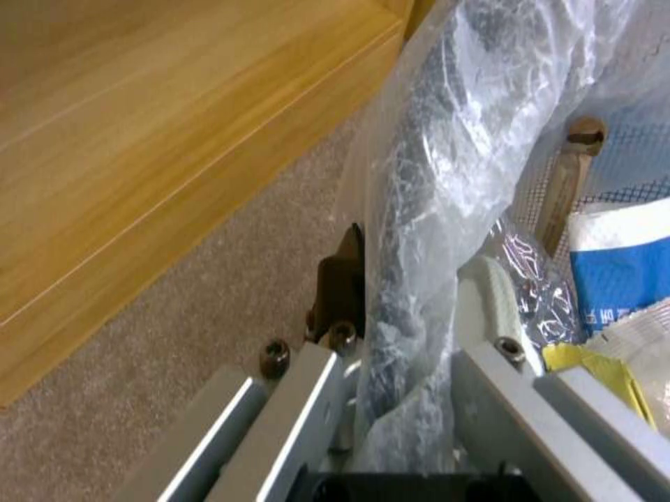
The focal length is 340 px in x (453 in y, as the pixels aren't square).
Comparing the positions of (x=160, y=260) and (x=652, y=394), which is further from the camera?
(x=160, y=260)

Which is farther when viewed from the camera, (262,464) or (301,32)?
(301,32)

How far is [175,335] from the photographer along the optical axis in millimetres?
366

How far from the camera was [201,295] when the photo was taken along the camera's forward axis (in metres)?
0.386

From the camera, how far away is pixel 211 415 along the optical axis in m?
0.078

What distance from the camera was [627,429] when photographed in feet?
0.231

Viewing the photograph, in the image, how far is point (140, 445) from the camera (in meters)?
0.324

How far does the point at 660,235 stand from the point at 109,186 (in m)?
0.416

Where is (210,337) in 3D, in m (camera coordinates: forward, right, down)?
(0.371, -0.134, 0.069)

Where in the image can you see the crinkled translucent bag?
(433,209)

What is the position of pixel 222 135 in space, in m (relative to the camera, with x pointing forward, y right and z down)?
(0.359, -0.116, -0.094)

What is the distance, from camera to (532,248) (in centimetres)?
19.0

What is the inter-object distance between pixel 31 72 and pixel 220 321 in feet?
0.899

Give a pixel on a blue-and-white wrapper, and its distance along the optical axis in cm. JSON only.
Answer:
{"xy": [617, 269], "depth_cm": 19.1}

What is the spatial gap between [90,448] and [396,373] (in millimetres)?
349

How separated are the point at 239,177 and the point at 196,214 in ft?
0.189

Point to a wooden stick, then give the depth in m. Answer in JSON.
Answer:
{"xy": [569, 181], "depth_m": 0.191}

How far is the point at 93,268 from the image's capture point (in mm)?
301

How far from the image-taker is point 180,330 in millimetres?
368

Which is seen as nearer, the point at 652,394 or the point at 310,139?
the point at 652,394
